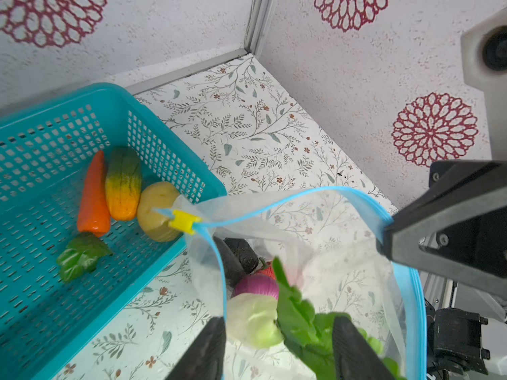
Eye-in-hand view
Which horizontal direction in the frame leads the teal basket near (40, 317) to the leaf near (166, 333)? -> right
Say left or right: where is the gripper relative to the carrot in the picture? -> right
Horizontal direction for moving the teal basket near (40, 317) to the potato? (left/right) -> right
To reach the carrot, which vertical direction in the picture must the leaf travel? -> up
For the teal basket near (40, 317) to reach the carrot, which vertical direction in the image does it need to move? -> up
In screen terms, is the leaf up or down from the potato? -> down
